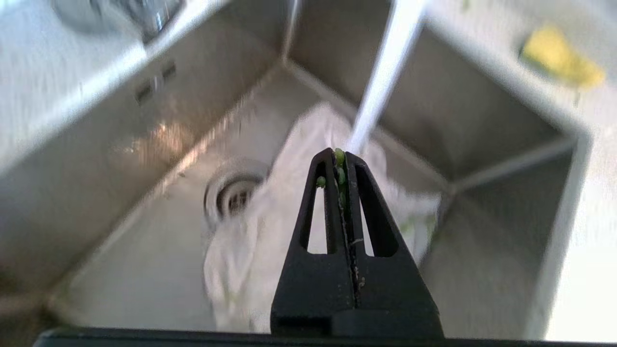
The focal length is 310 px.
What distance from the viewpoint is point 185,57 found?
13.46 inches

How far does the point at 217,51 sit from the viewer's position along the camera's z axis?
386 mm

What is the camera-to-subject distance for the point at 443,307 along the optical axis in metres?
0.399

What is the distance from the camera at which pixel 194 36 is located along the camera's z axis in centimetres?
33.3

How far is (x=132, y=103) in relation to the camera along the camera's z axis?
0.314m

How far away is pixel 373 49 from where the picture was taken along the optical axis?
18.45 inches

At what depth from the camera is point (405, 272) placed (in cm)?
7.9

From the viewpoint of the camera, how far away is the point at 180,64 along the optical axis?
1.122 ft

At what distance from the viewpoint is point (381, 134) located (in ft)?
1.936
